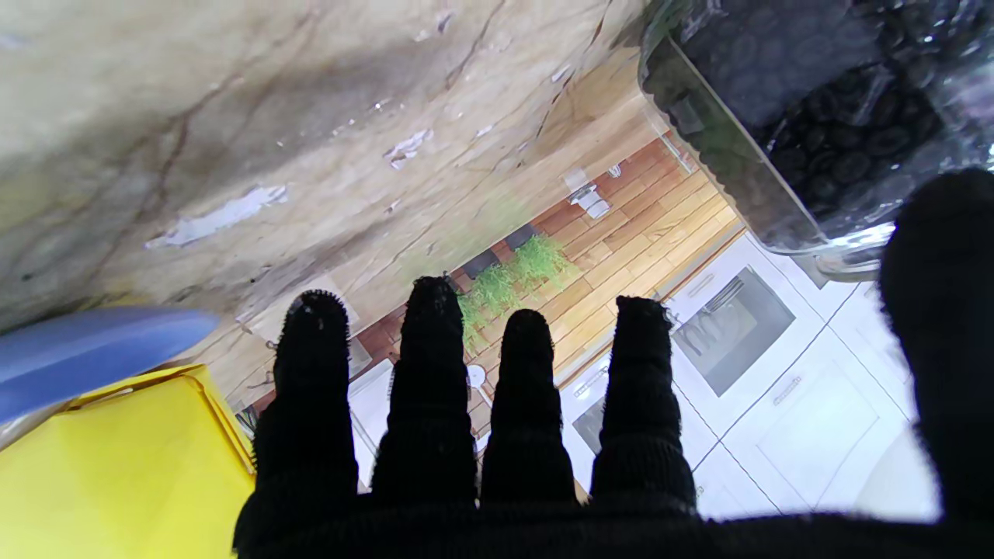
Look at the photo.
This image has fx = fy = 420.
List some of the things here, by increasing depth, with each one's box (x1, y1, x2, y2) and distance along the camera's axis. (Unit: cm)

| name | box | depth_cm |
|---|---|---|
| blue plastic object | [0, 307, 218, 425] | 8.8 |
| yellow plastic box | [0, 366, 255, 559] | 14.6 |
| clear plastic container | [640, 0, 994, 255] | 14.8 |
| white cabinet | [561, 354, 717, 492] | 61.7 |
| white cabinet | [693, 443, 779, 520] | 61.9 |
| white cabinet | [723, 329, 907, 512] | 66.6 |
| white cabinet | [666, 238, 825, 436] | 69.8 |
| white cabinet | [829, 283, 917, 418] | 74.4 |
| white cabinet | [746, 234, 857, 321] | 74.7 |

